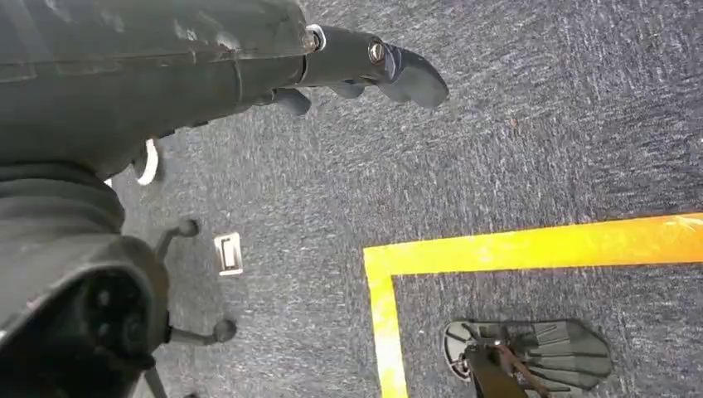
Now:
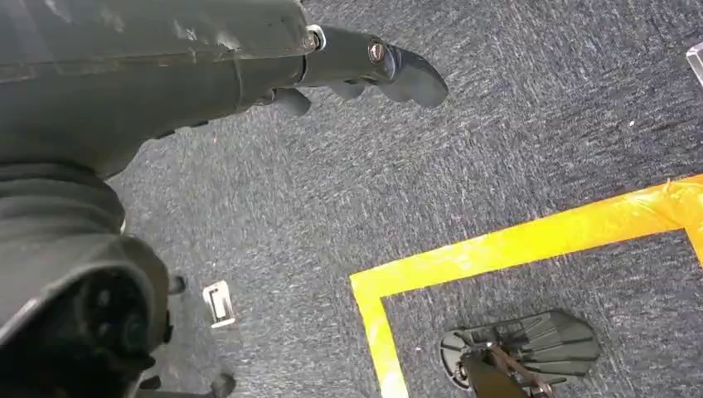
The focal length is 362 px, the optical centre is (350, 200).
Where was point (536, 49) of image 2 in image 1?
[611, 39]
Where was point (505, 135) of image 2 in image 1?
[554, 130]
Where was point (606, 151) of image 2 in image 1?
[666, 165]
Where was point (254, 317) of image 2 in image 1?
[262, 272]
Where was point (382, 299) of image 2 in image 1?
[393, 277]
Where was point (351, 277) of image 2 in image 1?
[365, 250]
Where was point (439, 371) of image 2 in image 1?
[439, 356]
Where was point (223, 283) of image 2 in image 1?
[235, 234]
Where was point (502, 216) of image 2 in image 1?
[534, 216]
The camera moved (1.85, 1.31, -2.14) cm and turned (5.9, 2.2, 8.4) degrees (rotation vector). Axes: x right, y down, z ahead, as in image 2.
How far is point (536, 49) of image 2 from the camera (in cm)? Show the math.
In image 1: (611, 39)
Lens distortion: small
Corrected for the turn = (611, 39) rotated by (-5.9, -2.2, -8.4) degrees = (558, 53)
Shift in x = 558 - 536 = 22 px
Pixels from centre = 558 - 350 = 208 px
Depth = (focal length * move right - pixels from centre * move ahead) / shift = (362 * 1.85 - 208 * (-2.14)) / 22 = (669.7 - (-445.12)) / 22 = 1114.82 / 22 = 50.7 cm
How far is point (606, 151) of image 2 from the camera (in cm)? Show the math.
In image 1: (666, 165)
Lens distortion: small
Corrected for the turn = (666, 165) rotated by (-5.9, -2.2, -8.4) degrees = (634, 160)
Shift in x = 634 - 606 = 28 px
Pixels from centre = 634 - 350 = 284 px
Depth = (focal length * move right - pixels from centre * move ahead) / shift = (362 * 1.85 - 284 * (-2.14)) / 28 = (669.7 - (-607.76)) / 28 = 1277.46 / 28 = 45.6 cm
